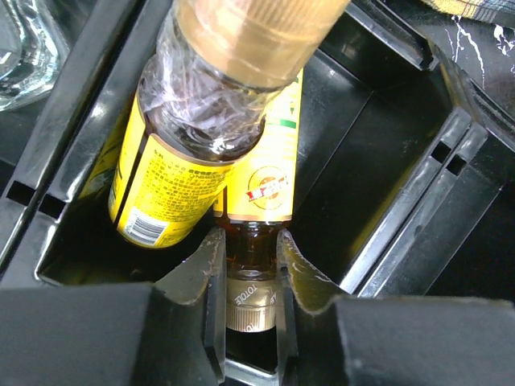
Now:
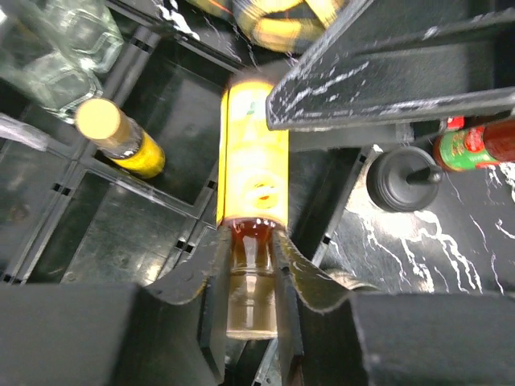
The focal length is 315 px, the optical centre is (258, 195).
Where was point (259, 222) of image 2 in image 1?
moved
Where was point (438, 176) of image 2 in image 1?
out of view
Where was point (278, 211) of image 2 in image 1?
moved
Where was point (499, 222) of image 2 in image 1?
out of view
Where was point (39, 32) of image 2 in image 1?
out of view
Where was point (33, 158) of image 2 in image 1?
out of view
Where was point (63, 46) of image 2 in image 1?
out of view
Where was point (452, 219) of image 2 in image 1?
out of view
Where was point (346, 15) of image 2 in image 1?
out of view
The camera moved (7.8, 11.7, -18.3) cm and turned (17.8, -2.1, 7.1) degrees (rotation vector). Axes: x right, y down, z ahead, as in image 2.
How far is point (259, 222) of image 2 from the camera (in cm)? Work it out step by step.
Match in image 1: it moved, so can't triangulate
Depth: about 13.5 cm
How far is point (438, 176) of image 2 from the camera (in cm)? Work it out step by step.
Match in image 1: out of view, so can't triangulate
Depth: about 24.5 cm
